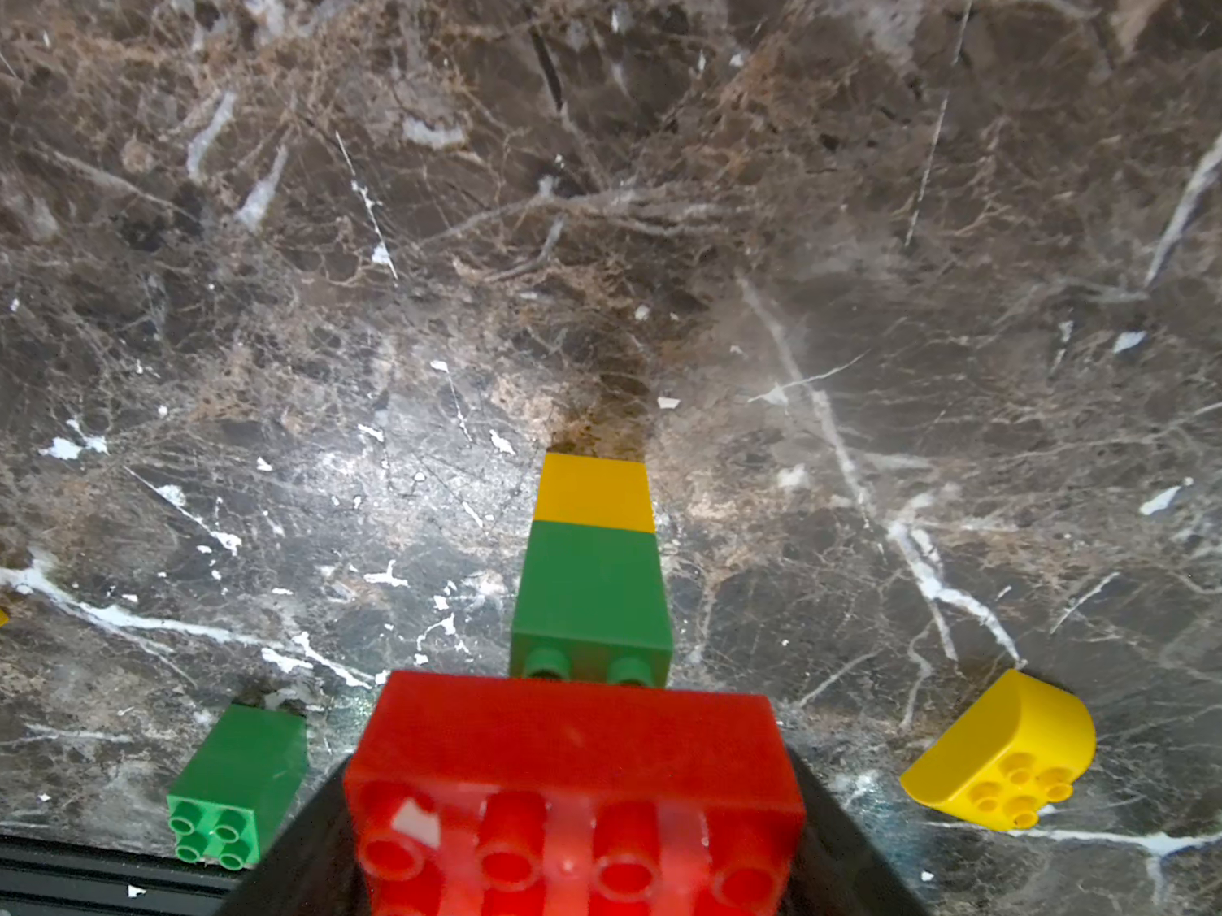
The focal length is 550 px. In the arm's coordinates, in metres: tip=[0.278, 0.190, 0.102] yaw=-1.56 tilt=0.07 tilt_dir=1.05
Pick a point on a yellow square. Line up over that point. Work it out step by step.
Yellow square: pixel (591, 489)
Spot straight below the gripper: (573, 780)
Gap right in the picture ≈ 0.001 m
Gap up in the picture ≈ 0.017 m
Picture right, in the arm's axes = (cos(yaw), sin(yaw)) = (cos(-1.56), sin(-1.56)) = (0.011, -1.000)
Picture up, in the arm's axes = (-sin(yaw), cos(yaw)) = (1.000, 0.011)
Move = gap right × picture right + gap up × picture up = 0.001 × (0.011, -1.000) + 0.017 × (1.000, 0.011) = (0.017, -0.001) m
Target = tip + move = (0.278, 0.190) + (0.017, -0.001) = (0.295, 0.189) m
Distance to move = √(0.017² + (-0.001)²) = 0.017 m
Lined up before the move (within 0.02 m)? 0.017 < 0.02, so yes
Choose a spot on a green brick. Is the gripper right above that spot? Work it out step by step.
Green brick: pixel (591, 615)
Spot straight below the gripper: (573, 780)
Gap right in the picture ≈ 0.002 m
Gap up in the picture ≈ 0.015 m
Picture right, in the arm's axes = (cos(yaw), sin(yaw)) = (cos(-1.56), sin(-1.56)) = (0.011, -1.000)
Picture up, in the arm's axes = (-sin(yaw), cos(yaw)) = (1.000, 0.011)
Move = gap right × picture right + gap up × picture up = 0.002 × (0.011, -1.000) + 0.015 × (1.000, 0.011) = (0.015, -0.002) m
Target = tip + move = (0.278, 0.190) + (0.015, -0.002) = (0.293, 0.188) m
Distance to move = √(0.015² + (-0.002)²) = 0.015 m
Lined up (within 0.02 m)? 0.015 < 0.02, so yes
